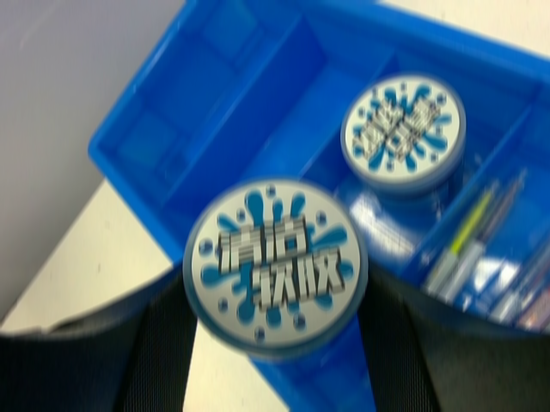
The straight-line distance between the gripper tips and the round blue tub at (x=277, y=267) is 1.8 inches.
